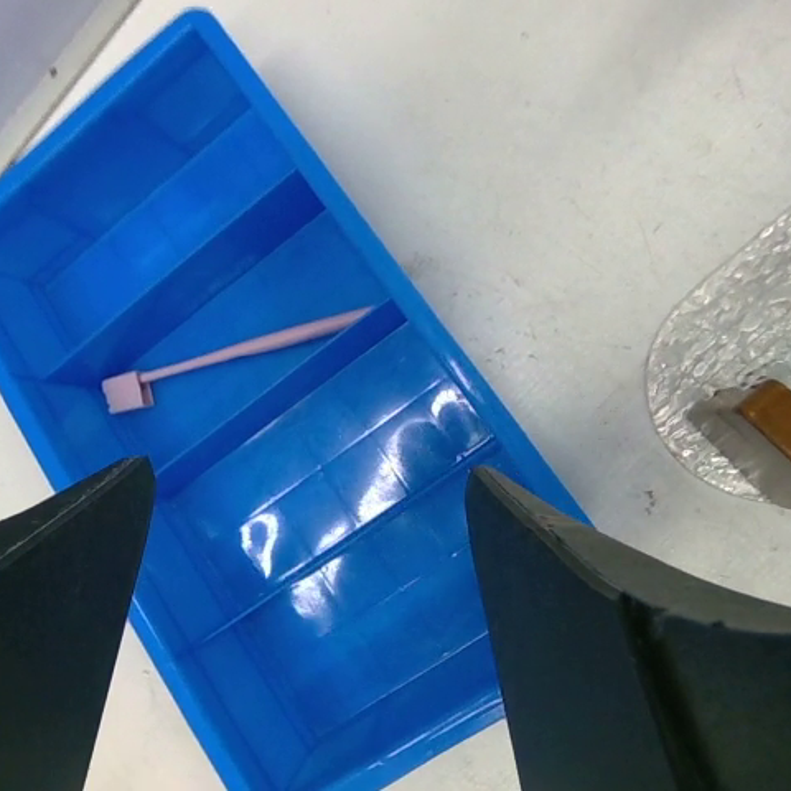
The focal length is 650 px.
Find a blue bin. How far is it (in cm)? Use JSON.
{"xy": [175, 226], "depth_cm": 40.0}
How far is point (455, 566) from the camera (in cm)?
34.7
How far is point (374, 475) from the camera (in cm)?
36.0
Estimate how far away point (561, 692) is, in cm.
8.8
